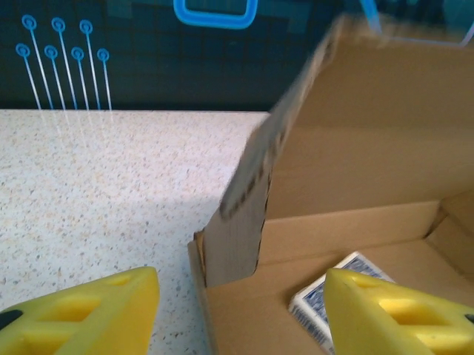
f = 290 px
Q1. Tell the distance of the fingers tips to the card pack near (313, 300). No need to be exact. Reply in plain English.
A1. Measured at the fingertips, my distance to the card pack near (313, 300) is 17 centimeters.

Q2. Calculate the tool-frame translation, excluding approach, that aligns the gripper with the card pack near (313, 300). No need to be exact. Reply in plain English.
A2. Aligning the claw with the card pack near (313, 300) in the gripper frame takes 6 centimeters to the right and 12 centimeters down.

